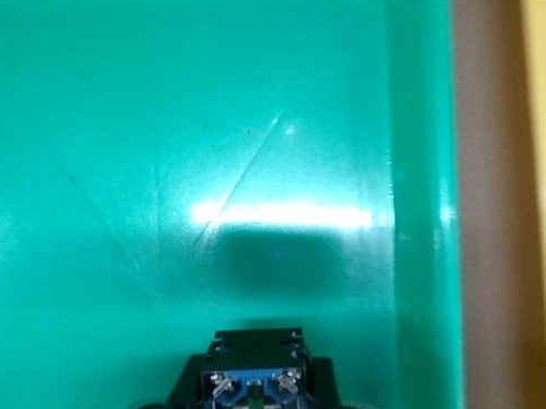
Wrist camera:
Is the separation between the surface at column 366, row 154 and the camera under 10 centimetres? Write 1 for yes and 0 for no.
0

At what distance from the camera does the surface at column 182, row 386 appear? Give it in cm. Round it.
13 centimetres.

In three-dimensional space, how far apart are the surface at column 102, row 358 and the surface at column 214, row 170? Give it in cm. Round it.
10 centimetres.

